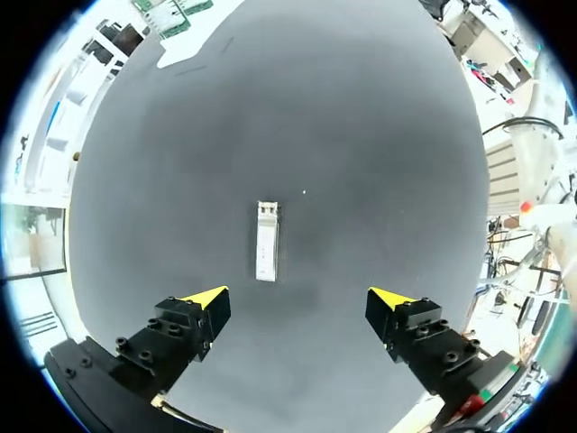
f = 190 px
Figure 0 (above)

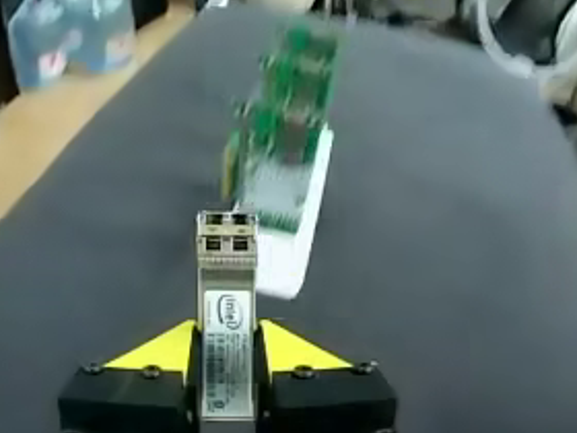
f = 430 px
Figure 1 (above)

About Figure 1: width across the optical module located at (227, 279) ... 1.6 cm
